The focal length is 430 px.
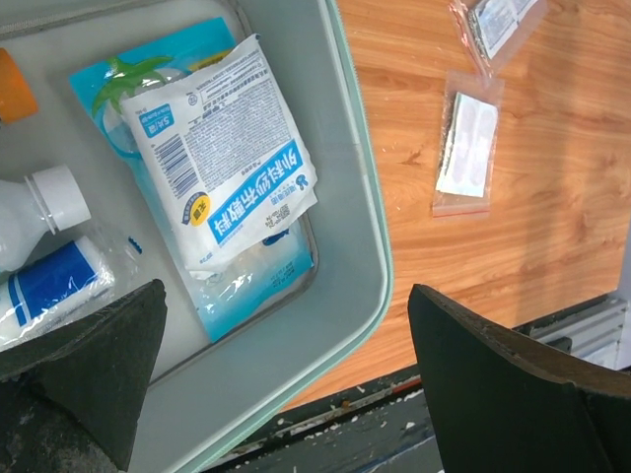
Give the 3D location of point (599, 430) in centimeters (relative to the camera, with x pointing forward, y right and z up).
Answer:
(6.1, 3.9, -2.7)

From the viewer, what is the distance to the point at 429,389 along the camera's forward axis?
5.07 inches

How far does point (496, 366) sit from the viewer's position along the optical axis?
89 millimetres

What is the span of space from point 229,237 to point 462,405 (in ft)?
0.533

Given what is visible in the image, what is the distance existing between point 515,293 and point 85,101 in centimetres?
49.6

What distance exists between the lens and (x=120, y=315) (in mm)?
105

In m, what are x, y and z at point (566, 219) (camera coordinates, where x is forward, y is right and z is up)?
(0.563, 0.321, 0.022)

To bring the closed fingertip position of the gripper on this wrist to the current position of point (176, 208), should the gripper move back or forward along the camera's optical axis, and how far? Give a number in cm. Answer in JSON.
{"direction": "forward", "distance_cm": 5.7}

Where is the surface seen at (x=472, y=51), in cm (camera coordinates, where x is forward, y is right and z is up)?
(39.1, 14.1, 16.6)

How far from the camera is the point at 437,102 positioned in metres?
0.381

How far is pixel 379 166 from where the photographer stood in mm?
355

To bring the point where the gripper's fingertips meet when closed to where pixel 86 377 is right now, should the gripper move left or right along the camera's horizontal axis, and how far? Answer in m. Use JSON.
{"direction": "left", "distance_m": 0.038}

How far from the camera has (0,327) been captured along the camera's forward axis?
7.24 inches

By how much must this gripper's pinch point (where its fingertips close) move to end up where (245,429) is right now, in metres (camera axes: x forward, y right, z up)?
(0.068, -0.026, -0.081)

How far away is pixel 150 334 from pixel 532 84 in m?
0.477

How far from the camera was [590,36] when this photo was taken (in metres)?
0.514

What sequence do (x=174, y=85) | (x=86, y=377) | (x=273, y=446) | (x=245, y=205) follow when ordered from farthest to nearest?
1. (x=273, y=446)
2. (x=245, y=205)
3. (x=174, y=85)
4. (x=86, y=377)

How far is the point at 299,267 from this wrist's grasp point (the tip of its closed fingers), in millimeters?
162

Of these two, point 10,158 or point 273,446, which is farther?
point 273,446

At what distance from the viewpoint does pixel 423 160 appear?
1.263 ft

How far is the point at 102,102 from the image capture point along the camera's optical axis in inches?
7.93

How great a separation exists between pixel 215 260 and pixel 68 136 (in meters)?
0.099

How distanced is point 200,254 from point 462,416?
15.9 centimetres

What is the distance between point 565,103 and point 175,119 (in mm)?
485

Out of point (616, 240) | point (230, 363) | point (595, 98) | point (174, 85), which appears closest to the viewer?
point (174, 85)

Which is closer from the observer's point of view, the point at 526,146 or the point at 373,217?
the point at 373,217
